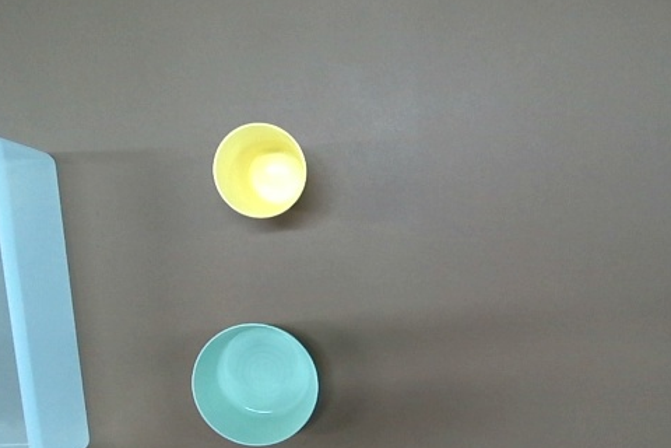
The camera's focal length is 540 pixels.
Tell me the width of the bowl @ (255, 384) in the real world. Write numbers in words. twelve centimetres
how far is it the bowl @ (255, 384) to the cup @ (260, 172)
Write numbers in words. twenty-one centimetres
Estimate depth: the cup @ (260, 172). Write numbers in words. fifty-three centimetres
